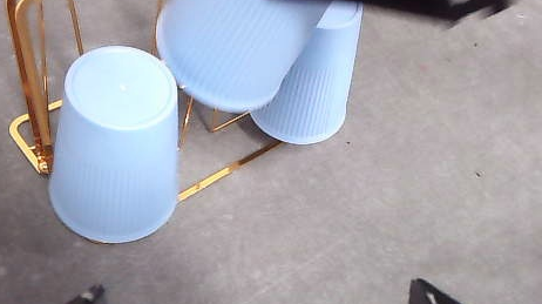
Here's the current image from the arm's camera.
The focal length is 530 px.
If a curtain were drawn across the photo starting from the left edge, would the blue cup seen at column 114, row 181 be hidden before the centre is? yes
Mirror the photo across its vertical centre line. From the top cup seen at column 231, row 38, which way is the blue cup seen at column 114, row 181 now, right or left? right
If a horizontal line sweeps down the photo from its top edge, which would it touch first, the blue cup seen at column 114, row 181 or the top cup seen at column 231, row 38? the top cup
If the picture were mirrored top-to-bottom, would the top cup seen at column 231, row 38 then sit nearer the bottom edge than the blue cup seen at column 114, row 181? yes
